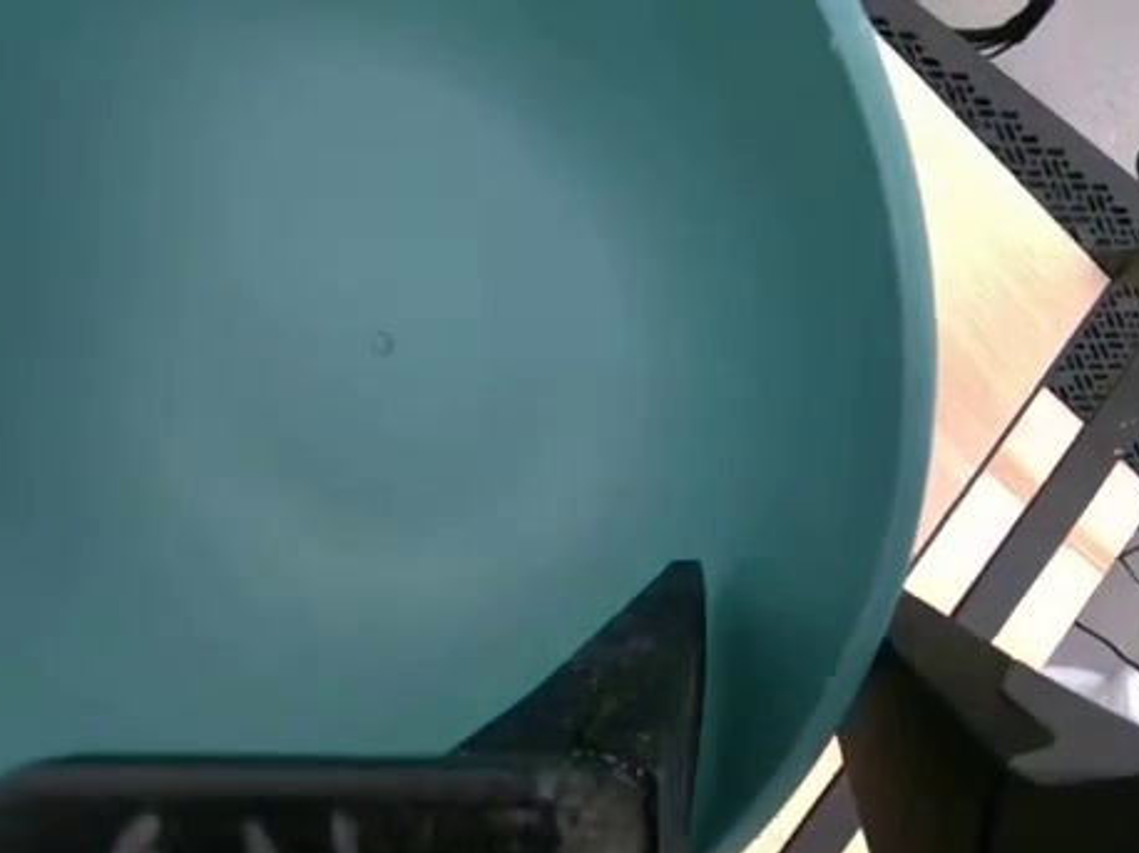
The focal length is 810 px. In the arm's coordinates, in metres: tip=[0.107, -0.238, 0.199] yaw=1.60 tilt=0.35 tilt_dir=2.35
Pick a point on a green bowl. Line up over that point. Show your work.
Green bowl: pixel (409, 297)
Going straight down, the gripper lands at: (757, 589)
Offset right in the image ≈ -0.046 m
Offset up in the image ≈ 0.041 m
Image right, in the arm's axes = (cos(yaw), sin(yaw)) = (cos(1.60), sin(1.60)) = (-0.029, 1.000)
Image up, in the arm's axes = (-sin(yaw), cos(yaw)) = (-1.000, -0.029)
Move = offset right * image right + offset up * image up = -0.046 * (-0.029, 1.000) + 0.041 * (-1.000, -0.029) = (-0.040, -0.047) m
Target = tip + move = (0.107, -0.238) + (-0.040, -0.047) = (0.067, -0.285) m
Distance to move = sqrt((-0.040)^2 + (-0.047)^2) = 0.062 m
Already lined up (within 0.02 m)? 0.062 >= 0.02, so no
